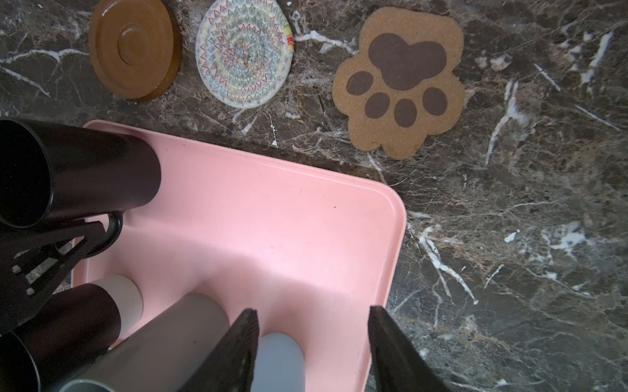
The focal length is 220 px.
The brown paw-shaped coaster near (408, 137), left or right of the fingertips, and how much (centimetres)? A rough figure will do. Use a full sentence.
The sideways correction needed to align the end effector with the brown paw-shaped coaster near (408, 137) is 9 cm right.

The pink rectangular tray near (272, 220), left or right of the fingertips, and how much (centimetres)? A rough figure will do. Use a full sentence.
The sideways correction needed to align the end effector with the pink rectangular tray near (272, 220) is 5 cm left.

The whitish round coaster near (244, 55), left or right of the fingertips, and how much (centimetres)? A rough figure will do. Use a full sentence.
The sideways correction needed to align the end effector with the whitish round coaster near (244, 55) is 7 cm left.

